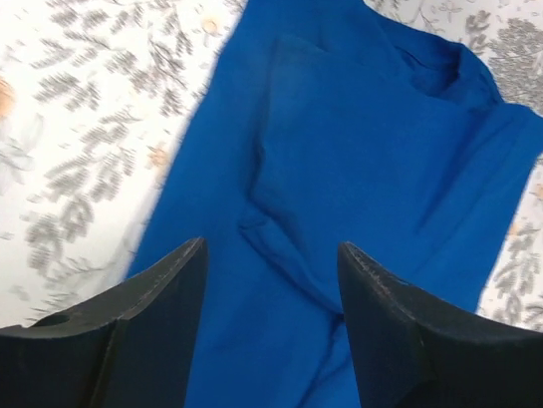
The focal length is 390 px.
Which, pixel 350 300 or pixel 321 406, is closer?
pixel 350 300

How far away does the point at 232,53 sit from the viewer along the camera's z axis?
0.839ft

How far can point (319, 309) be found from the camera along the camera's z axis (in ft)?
0.816

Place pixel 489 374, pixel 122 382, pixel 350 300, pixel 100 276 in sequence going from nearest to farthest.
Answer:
1. pixel 489 374
2. pixel 122 382
3. pixel 350 300
4. pixel 100 276

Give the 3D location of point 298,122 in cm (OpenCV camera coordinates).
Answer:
(1.8, -5.4, 25.8)

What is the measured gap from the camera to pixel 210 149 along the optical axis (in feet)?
0.795

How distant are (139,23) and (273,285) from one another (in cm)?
18.6

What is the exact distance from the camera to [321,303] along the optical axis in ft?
0.813

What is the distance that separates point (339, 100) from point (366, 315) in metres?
0.191

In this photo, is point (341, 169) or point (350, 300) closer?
point (350, 300)

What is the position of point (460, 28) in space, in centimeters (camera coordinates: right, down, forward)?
(15.6, -14.5, 31.8)

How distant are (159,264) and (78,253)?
135mm

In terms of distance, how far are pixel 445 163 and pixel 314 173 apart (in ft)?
0.331

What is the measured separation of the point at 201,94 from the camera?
0.829 feet

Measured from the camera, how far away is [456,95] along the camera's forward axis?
289mm

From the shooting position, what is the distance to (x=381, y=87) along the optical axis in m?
0.271

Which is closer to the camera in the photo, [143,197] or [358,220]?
[143,197]

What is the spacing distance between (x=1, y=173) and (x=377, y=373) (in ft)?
0.732

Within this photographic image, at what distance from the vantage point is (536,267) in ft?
1.029

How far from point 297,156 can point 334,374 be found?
0.464ft

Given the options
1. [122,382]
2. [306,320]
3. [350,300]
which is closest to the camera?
[122,382]

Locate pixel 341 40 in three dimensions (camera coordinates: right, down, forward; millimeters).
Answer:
(48, -113, 269)

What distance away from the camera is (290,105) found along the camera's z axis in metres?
0.257
